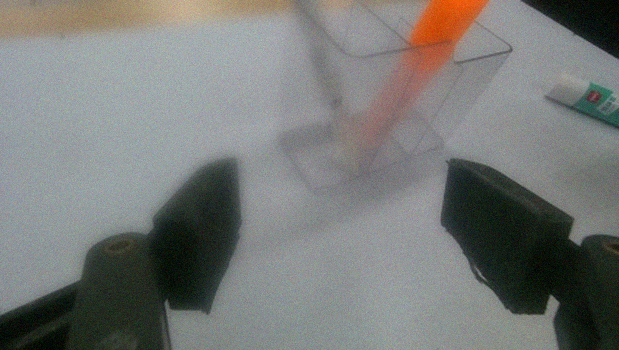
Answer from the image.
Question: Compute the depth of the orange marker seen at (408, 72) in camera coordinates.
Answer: 15.5 centimeters

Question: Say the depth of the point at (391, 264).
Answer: 18.6 centimeters

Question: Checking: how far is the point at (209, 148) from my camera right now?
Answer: 22.2 centimeters

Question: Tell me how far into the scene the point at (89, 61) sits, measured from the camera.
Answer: 26.1 centimeters

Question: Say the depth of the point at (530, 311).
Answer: 7.2 centimeters

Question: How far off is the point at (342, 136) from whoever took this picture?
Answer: 17.4 centimeters

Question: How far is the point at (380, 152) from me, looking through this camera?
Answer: 20.9 centimeters

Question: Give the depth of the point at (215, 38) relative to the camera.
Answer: 30.8 centimeters

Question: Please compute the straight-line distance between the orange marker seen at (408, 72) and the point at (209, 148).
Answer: 14.0 centimeters

